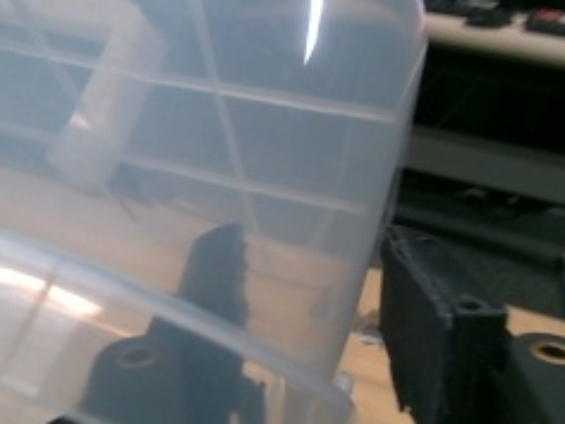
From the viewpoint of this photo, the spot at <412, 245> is 10 cm away.
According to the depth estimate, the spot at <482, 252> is 177 cm from the camera.
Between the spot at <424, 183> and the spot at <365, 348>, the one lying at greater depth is the spot at <424, 183>.
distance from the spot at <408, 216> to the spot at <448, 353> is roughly 191 cm
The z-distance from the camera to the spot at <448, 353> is 7 cm.
